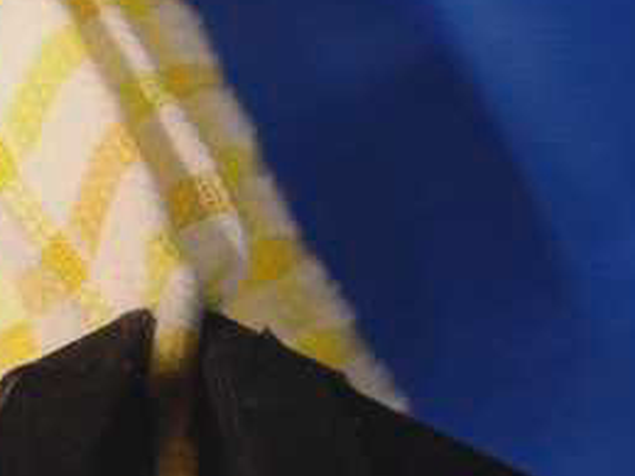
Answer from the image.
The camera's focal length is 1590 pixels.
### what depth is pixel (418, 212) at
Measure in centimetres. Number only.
21.1

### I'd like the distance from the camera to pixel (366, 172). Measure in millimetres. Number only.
213

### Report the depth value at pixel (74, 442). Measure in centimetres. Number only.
10.9

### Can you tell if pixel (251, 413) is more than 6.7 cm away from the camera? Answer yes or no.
yes

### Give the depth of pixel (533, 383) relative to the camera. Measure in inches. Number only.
8.1

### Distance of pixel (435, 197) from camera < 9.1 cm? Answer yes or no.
no

